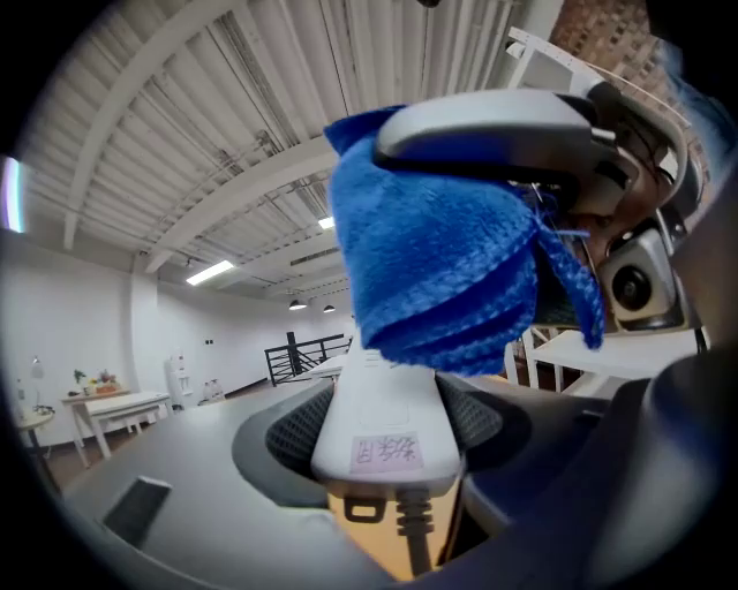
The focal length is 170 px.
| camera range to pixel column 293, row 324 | 4.698 m |
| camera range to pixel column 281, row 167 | 1.370 m |
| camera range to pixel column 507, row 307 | 0.053 m |
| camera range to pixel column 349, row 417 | 0.061 m |
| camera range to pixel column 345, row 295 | 4.552 m |
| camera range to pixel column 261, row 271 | 3.223 m |
